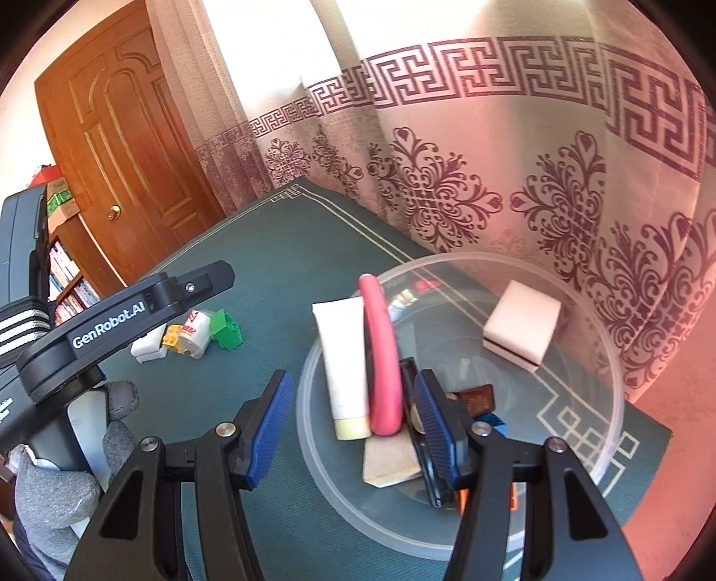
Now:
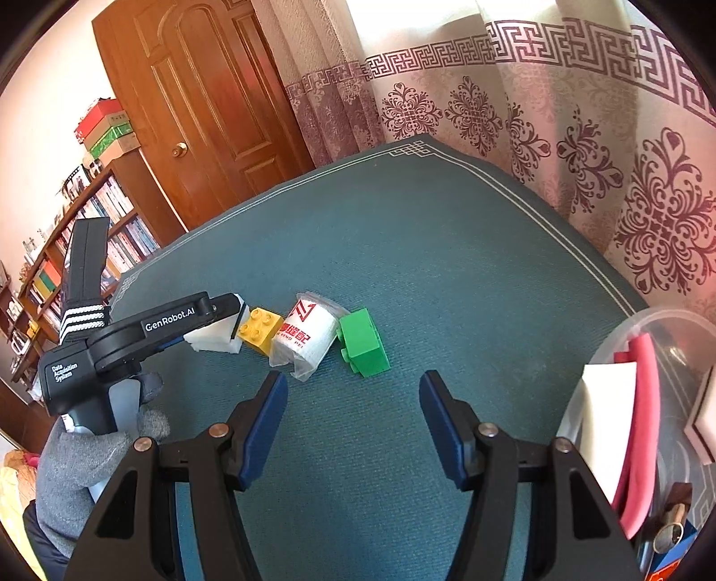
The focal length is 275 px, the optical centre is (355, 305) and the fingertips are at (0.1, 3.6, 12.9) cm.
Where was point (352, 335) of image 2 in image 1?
[214, 323]
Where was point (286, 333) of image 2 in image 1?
[183, 330]
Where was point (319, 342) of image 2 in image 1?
[201, 332]
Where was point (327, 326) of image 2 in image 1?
[205, 322]
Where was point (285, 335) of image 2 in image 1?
[183, 331]
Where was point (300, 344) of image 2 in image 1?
[190, 334]
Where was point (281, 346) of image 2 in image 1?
[182, 338]
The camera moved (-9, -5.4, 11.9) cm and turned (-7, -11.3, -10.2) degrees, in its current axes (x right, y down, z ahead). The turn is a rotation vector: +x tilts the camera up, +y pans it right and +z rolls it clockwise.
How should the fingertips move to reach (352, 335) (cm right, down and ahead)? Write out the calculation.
Same point in image 1: (214, 323)
Lens distortion: too large to triangulate
Estimated depth ≈ 16.5 cm
Right of the camera = (x - centre x) · depth / focal length = (352 - 355) · 16.5 / 275 = -0.2 cm
Down from the camera = (y - centre y) · depth / focal length = (335 - 305) · 16.5 / 275 = 1.8 cm
From the fingertips = (right, down, depth) - fingertips = (-0.2, 1.8, 16.5) - (0.1, 3.6, 12.9) = (-0.3, -1.8, 3.6) cm
Is that point where the fingertips would close? no
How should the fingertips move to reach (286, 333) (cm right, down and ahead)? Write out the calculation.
Same point in image 1: (183, 330)
Lens distortion: large, but it has little effect on this depth
Corrected for the turn = (183, 330) rotated by (7, 11.3, 10.2) degrees = (252, 272)
Shift in y = 272 - 333 = -61 px
Pixels from centre = 272 - 305 = -33 px
Depth = (focal length · move down - pixels from centre · move ahead) / shift = (275 · (-5.4) - (-33) · 11.9) / (-61) = (-1485 - (-392.7)) / (-61) = -1092.3 / (-61) = 17.9 cm
Right of the camera = (x - centre x) · depth / focal length = (286 - 355) · 17.9 / 275 = -4.5 cm
Down from the camera = (y - centre y) · depth / focal length = (333 - 305) · 17.9 / 275 = 1.8 cm
From the fingertips = (right, down, depth) - fingertips = (-4.5, 1.8, 17.9) - (0.1, 3.6, 12.9) = (-4.6, -1.8, 5.0) cm
Is that point where the fingertips would close? no
